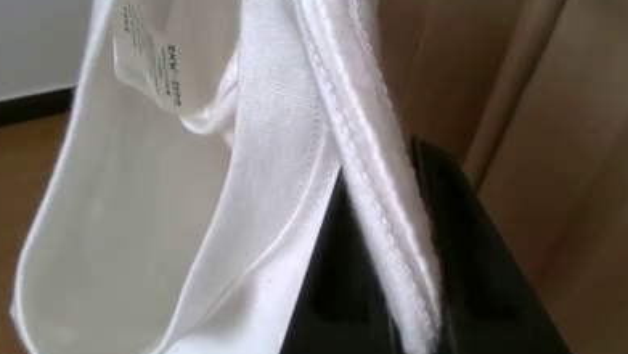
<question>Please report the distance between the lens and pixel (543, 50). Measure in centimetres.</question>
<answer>63.8 centimetres, roughly.</answer>
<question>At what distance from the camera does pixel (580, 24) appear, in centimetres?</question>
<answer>Somewhere near 58.9 centimetres.</answer>
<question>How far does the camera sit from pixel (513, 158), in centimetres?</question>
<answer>Around 73.3 centimetres.</answer>
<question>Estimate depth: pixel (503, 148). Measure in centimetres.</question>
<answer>Pixel (503, 148) sits about 73.5 centimetres away.</answer>
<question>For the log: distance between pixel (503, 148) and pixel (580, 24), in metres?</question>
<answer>approx 0.206 metres</answer>
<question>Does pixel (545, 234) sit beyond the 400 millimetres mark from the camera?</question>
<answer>yes</answer>
